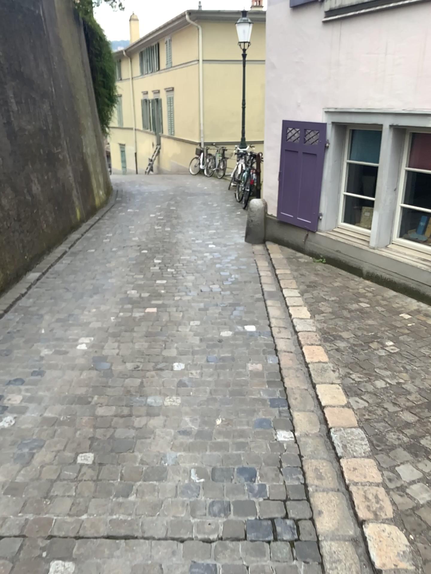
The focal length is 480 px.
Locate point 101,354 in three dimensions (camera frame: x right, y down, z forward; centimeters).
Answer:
(-76, 50, 323)

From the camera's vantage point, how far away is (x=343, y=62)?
463cm

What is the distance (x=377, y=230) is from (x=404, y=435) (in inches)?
106

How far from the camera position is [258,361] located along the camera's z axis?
3164 mm

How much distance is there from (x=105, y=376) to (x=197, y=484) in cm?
110

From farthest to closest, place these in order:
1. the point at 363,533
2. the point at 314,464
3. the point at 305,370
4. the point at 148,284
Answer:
the point at 148,284 > the point at 305,370 > the point at 314,464 > the point at 363,533

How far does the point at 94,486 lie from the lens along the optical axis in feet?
6.71

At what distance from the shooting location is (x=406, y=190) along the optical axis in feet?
14.5

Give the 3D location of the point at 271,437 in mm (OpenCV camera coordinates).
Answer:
(283, 777, 2385)

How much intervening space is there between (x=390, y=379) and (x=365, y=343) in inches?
19.3

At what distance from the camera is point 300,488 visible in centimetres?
205

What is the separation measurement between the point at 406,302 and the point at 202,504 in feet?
9.48

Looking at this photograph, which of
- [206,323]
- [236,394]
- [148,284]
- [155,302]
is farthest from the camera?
[148,284]

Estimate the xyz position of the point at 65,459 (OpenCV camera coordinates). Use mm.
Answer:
(-685, 821, 2205)

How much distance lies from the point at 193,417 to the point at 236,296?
1.91 m

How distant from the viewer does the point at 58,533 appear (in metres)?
1.81

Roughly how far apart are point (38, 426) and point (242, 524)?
1.19m

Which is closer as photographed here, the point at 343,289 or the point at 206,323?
the point at 206,323

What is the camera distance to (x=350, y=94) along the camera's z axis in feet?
15.1

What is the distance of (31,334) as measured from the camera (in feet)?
11.8

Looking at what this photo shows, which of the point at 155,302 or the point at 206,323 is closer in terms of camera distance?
the point at 206,323

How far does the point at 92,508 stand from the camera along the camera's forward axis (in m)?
1.93

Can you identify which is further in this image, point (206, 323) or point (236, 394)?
point (206, 323)
